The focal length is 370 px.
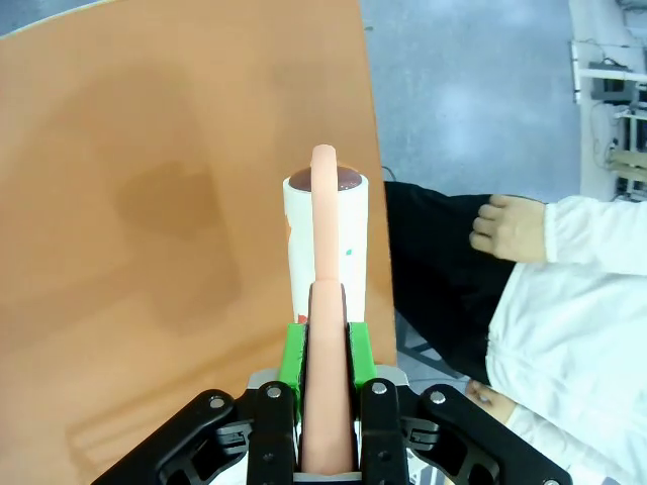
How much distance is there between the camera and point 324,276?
0.510ft

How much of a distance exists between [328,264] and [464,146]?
4.697 ft

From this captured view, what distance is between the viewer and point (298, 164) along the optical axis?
0.301m

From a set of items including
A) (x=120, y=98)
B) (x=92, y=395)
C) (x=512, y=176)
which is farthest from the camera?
(x=512, y=176)

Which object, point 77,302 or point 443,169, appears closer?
point 77,302

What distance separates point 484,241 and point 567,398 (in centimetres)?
26.6

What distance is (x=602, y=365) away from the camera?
1.213 ft

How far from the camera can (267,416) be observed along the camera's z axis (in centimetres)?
8.9

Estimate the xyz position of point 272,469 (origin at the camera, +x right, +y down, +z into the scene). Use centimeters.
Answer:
(-1.2, 5.1, 7.3)

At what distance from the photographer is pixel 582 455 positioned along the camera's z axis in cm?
41.2

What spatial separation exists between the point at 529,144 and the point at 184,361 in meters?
1.917

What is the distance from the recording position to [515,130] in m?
1.556

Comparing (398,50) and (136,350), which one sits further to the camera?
(398,50)

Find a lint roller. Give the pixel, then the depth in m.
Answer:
(324,237), 0.154 m

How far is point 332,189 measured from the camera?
0.154 meters

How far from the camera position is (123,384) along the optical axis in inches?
10.56

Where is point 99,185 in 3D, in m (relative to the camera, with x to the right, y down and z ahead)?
(-0.158, -0.044, 0.223)

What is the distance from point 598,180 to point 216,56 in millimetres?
3127
